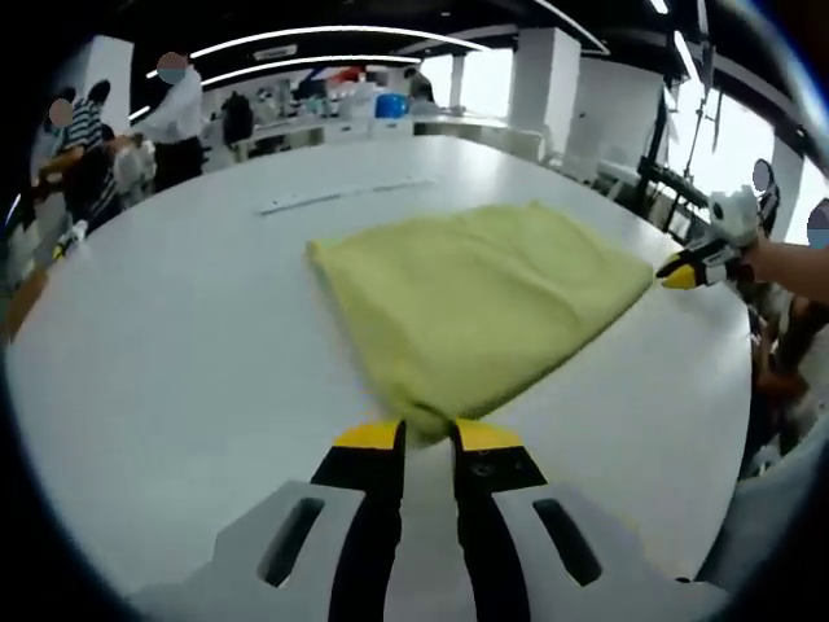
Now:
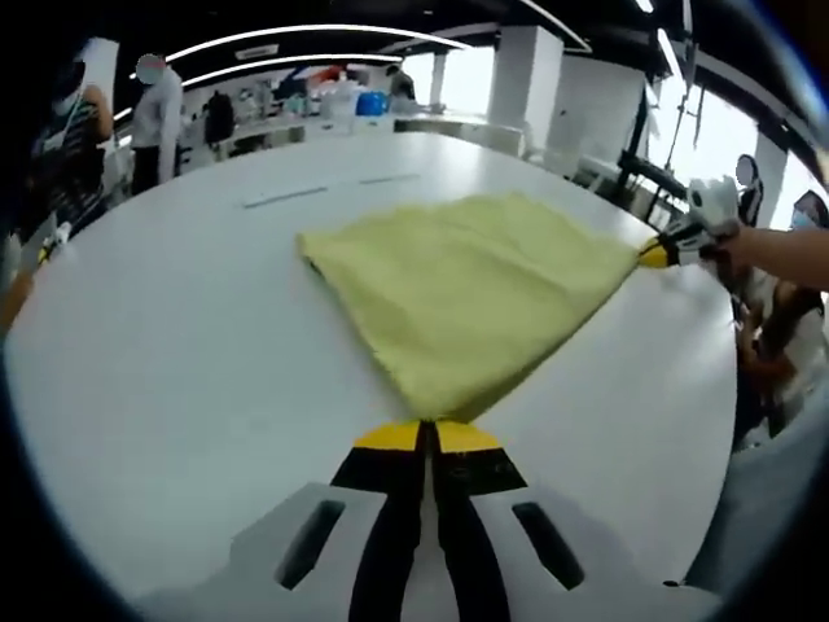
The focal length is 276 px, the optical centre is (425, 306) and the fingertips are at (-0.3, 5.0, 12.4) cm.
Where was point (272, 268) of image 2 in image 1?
[282, 277]
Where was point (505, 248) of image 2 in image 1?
[517, 260]
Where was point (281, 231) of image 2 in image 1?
[294, 239]
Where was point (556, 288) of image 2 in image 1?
[565, 303]
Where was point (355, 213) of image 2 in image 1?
[371, 221]
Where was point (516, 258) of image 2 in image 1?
[527, 271]
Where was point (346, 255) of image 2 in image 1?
[357, 265]
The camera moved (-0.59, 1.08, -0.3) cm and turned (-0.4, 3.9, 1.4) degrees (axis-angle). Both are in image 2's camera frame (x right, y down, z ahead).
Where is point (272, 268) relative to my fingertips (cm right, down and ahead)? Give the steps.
In image 1: (282, 277)
Lens distortion: too large to triangulate
Depth by eye ~ 21.1 cm
Right of the camera ~ -13.2 cm
Down from the camera ~ -3.2 cm
From the fingertips = (right, down, depth) - fingertips = (-13.2, -3.2, 21.1) - (-0.3, 5.0, 12.4) = (-12.9, -8.2, 8.7) cm
Would closing now pinch that exact spot? no
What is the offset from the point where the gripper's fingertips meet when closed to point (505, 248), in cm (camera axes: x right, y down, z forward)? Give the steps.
In image 1: (517, 260)
Lens distortion: small
Without the rotation = (517, 260) rotated by (0.4, -3.9, -1.4) degrees = (496, 257)
Disparity in x = 496 - 505 = -9 px, too small to triangulate
Depth by eye ~ 25.2 cm
Right of the camera ~ 7.7 cm
Down from the camera ~ -5.5 cm
From the fingertips = (right, down, depth) - fingertips = (7.7, -5.5, 25.2) - (-0.3, 5.0, 12.4) = (8.0, -10.5, 12.8) cm
Would closing now pinch that exact spot? no
